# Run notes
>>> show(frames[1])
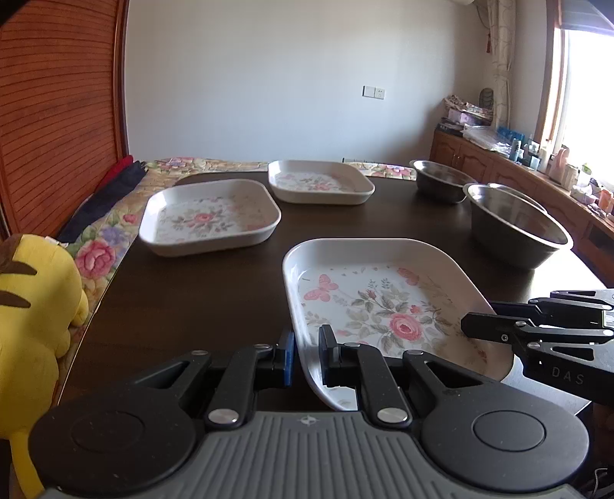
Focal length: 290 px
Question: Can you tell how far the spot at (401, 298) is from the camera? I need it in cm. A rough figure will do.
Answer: 21

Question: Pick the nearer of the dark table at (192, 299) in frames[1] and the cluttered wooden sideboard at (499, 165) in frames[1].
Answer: dark table

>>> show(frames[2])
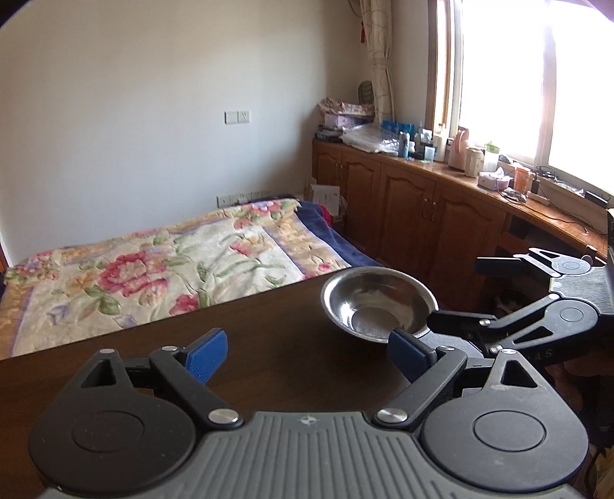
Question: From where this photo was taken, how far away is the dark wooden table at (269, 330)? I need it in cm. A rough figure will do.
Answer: 32

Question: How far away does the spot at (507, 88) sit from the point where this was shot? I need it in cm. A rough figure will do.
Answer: 111

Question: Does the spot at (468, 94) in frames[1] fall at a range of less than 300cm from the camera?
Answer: Yes

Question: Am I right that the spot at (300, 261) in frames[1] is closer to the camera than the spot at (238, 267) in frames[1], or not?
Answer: Yes

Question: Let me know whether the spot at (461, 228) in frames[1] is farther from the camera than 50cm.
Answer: No

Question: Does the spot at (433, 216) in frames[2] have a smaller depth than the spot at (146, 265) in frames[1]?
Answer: No

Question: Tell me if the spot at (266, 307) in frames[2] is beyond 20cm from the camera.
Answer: Yes

